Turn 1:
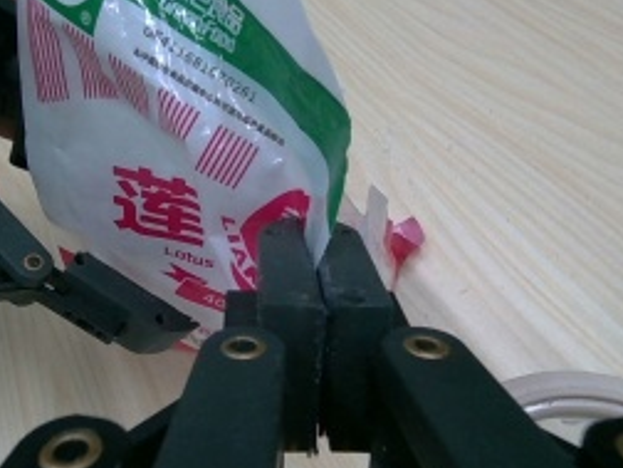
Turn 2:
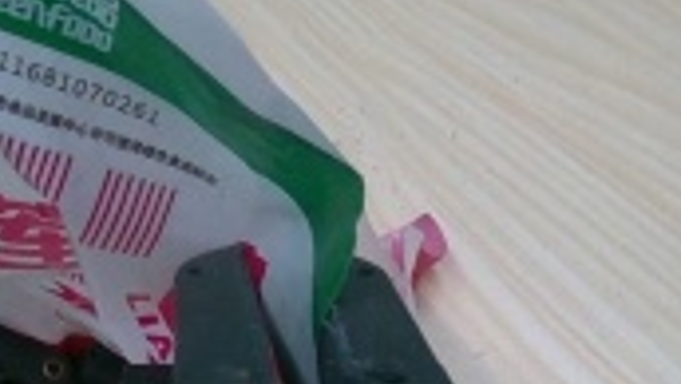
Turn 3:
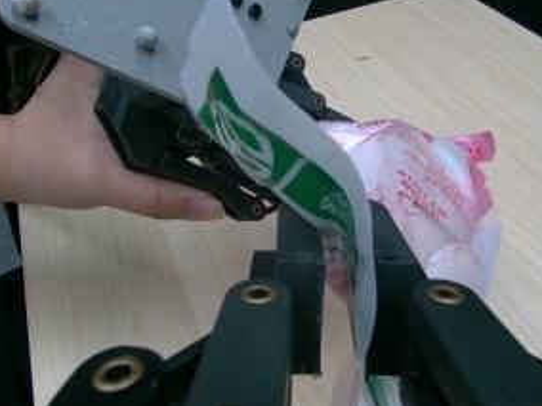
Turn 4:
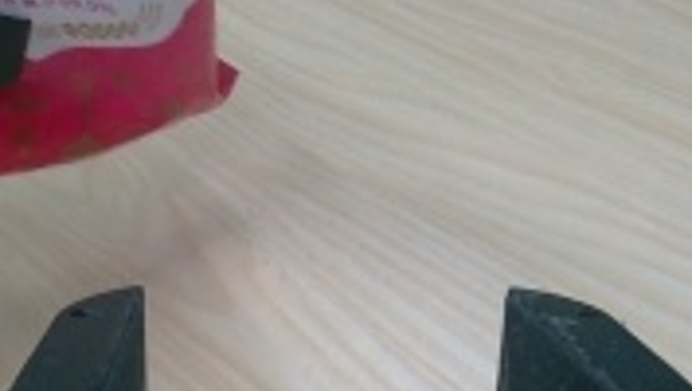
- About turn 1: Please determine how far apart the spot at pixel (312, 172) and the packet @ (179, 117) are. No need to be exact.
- 1 in
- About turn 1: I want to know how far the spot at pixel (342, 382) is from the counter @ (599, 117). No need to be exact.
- 11 in
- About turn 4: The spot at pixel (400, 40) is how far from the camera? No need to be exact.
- 16 in
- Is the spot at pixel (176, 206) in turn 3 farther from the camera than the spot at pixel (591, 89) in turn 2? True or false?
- False
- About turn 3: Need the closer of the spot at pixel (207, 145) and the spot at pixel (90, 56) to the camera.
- The spot at pixel (90, 56)
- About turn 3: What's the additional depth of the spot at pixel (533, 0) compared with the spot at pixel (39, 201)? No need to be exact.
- 42 in
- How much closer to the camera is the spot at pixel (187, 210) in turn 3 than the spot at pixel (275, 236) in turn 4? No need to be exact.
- 6 in
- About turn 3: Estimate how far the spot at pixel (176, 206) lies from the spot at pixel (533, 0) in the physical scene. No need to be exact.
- 60 in
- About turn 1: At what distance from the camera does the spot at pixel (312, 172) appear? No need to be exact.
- 4 in
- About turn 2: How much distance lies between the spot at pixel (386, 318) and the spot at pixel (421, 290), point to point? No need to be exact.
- 7 in
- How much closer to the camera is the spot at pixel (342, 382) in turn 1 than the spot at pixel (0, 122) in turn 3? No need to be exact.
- 5 in
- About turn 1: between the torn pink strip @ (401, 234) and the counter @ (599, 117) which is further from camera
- The counter
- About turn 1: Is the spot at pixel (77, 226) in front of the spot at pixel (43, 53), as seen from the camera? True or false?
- False
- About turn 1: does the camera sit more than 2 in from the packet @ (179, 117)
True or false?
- True
